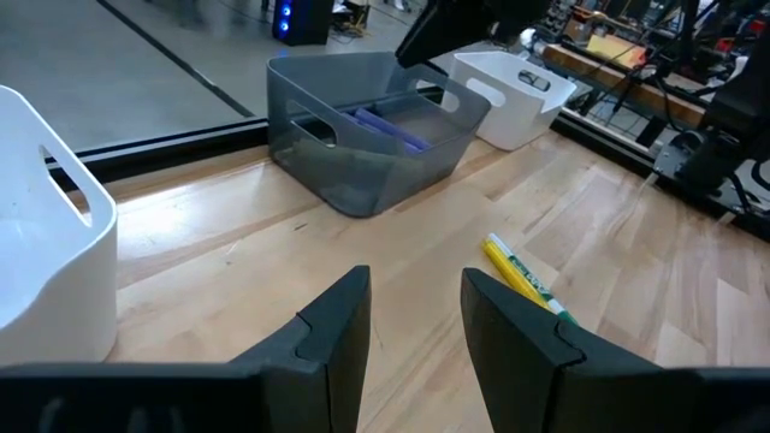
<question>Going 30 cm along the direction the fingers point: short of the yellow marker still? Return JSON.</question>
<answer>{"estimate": false}</answer>
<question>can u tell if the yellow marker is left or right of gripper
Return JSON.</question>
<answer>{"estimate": "right"}</answer>
